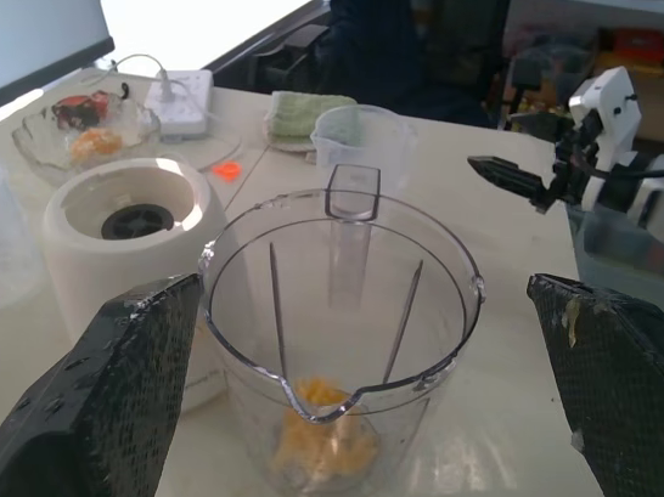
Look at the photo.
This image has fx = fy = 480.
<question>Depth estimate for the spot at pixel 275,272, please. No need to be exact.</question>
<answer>11 inches</answer>
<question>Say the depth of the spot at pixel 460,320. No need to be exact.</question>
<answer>9 inches</answer>
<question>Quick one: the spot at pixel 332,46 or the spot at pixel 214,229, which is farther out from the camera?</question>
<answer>the spot at pixel 332,46</answer>
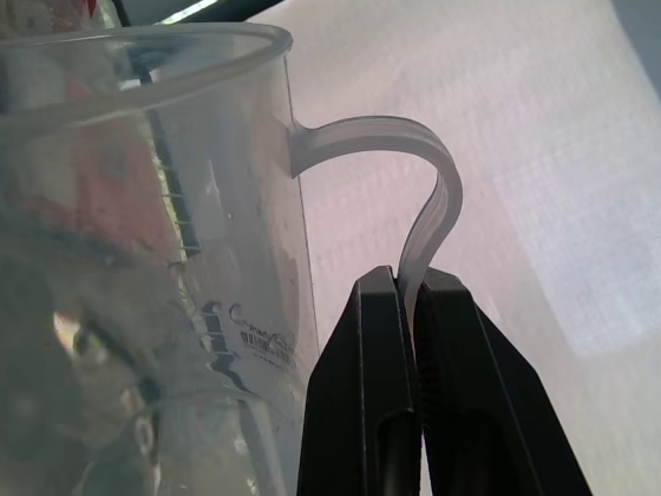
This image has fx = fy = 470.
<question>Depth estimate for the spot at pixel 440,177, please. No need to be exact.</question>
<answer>3 inches</answer>
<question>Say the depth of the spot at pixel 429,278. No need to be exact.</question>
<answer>3 inches</answer>
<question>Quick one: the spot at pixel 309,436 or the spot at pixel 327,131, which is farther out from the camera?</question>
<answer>the spot at pixel 327,131</answer>
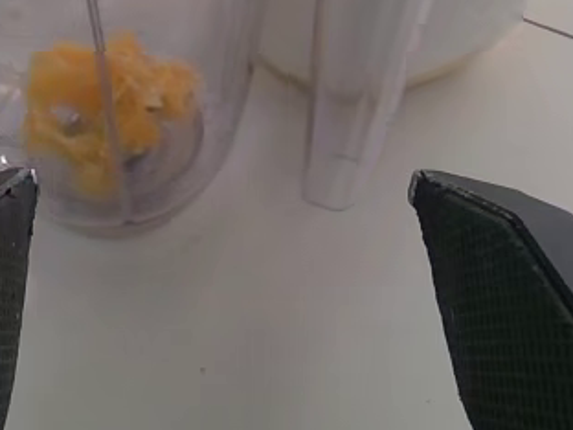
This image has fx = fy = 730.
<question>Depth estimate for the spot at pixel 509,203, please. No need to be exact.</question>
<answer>3 inches</answer>
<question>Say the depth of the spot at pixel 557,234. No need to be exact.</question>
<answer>3 inches</answer>
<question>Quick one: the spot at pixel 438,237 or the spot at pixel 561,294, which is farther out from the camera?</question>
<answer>the spot at pixel 438,237</answer>
